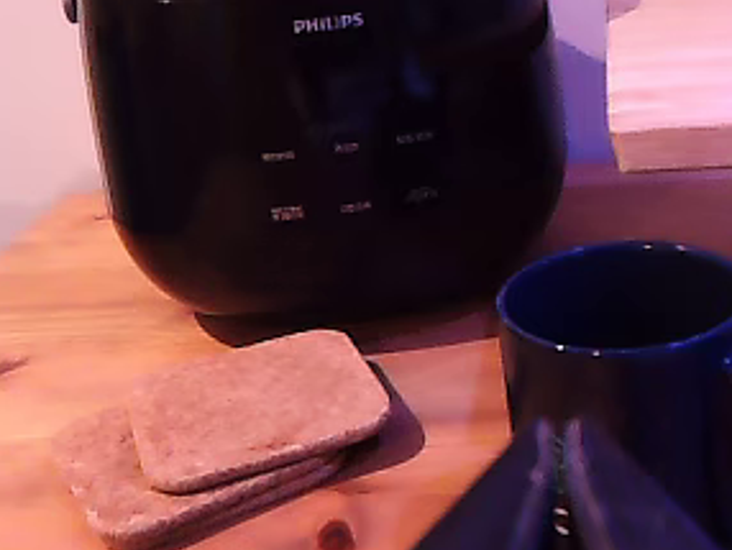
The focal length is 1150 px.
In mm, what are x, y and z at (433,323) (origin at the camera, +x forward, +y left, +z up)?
(592, -34, -25)

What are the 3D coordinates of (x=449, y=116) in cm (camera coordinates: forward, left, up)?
(53.1, -3.8, 7.3)

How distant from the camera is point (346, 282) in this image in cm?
55.9

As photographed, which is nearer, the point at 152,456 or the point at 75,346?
the point at 152,456

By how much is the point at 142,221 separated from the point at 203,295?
0.05 metres

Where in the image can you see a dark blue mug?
(669, 382)

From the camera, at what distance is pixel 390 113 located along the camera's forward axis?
524mm

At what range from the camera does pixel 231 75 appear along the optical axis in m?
0.52

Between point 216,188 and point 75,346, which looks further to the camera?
point 75,346

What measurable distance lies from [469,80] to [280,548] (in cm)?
22.4

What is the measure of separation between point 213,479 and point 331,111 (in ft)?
0.56

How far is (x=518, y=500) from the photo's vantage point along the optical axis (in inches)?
4.33

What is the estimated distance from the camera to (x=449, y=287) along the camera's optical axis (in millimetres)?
565

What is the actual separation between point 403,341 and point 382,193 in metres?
0.08

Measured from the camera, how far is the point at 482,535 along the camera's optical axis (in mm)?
103

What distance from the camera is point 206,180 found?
543mm

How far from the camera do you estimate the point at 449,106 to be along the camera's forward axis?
20.84 inches

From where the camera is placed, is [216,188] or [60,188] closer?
[216,188]
